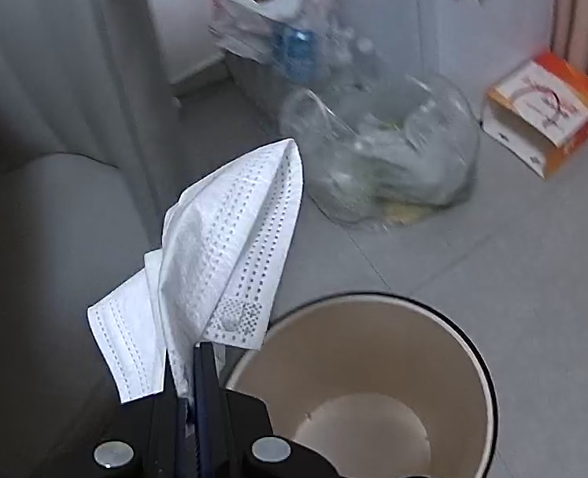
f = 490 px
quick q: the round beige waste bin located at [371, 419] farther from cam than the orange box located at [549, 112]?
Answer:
No.
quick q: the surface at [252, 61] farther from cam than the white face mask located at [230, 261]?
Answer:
Yes.
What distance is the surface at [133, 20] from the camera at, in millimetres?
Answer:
Roughly 286 mm.
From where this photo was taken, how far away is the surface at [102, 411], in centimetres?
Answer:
Roughly 41.1 cm.
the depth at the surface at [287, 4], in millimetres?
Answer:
Roughly 852 mm.
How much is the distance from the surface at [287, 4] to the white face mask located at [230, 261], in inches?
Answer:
Roughly 33.2 in.
